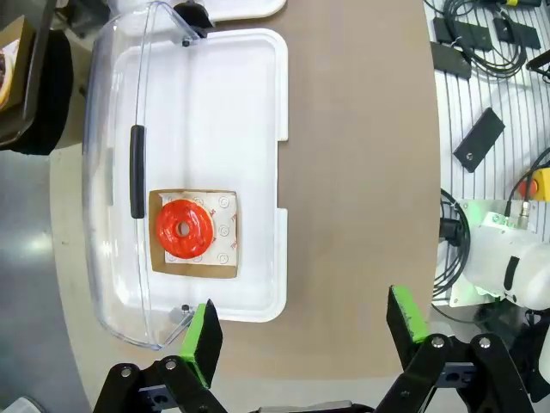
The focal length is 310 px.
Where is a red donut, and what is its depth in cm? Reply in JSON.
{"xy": [180, 211], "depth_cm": 43.1}
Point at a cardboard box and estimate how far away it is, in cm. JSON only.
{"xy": [187, 268], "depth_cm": 45.4}
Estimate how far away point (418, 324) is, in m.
0.10
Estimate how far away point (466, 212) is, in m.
0.60
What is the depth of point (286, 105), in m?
0.44
